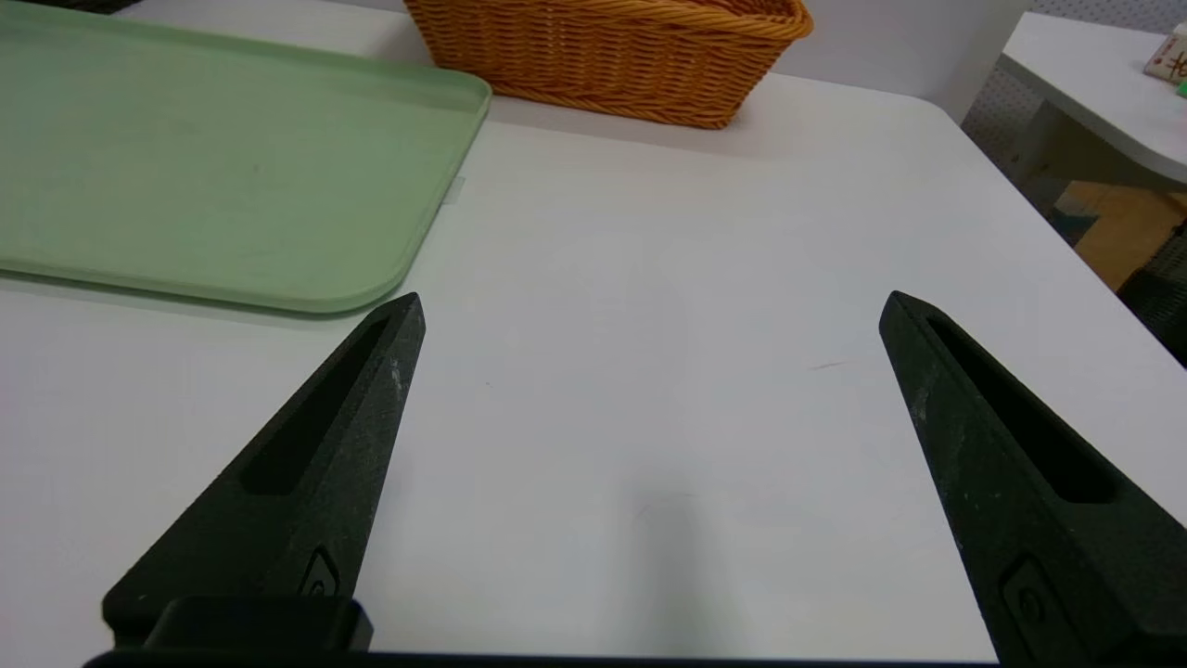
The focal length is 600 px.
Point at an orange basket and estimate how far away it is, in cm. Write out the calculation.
Location: (661, 61)
Opposite edges: (437, 64), (773, 64)
Size in pixels = 773 - 437 = 336 px
Real size: about 23.9 cm
Distance from the camera = focal length * real size / size in pixels = 600 * 23.9 / 336 = 42.7 cm
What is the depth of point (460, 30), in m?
0.406
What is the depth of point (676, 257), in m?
0.325
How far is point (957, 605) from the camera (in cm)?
19.8
